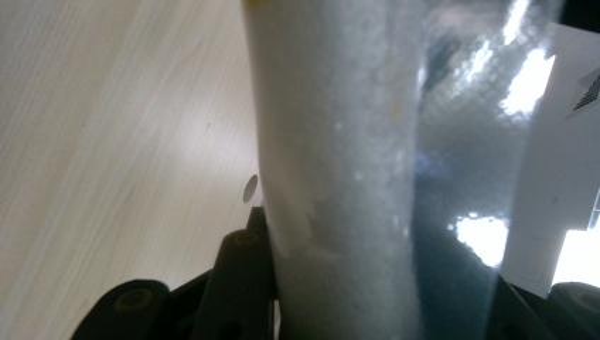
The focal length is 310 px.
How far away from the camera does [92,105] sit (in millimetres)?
192

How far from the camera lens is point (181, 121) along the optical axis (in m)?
0.283

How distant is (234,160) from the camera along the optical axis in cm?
42.3

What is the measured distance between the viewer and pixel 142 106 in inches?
9.12

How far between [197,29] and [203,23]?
10 millimetres

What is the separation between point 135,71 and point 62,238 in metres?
0.122

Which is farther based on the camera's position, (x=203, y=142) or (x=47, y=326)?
(x=203, y=142)

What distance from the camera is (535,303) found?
64 millimetres

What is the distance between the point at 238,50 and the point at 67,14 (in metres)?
0.195

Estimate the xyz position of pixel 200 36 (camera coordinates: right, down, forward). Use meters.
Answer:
(-0.088, -0.118, 0.271)

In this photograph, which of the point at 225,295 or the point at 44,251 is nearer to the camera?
the point at 225,295

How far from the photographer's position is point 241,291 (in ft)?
0.203

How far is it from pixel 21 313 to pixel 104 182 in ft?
0.302

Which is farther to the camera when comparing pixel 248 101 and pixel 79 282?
pixel 248 101

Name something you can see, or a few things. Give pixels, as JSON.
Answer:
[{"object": "bag", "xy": [333, 142]}]

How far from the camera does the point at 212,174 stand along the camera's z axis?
376 mm

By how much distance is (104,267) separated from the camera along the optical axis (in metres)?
0.247

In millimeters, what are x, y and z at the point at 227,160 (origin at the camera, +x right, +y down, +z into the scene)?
(-94, -12, 400)
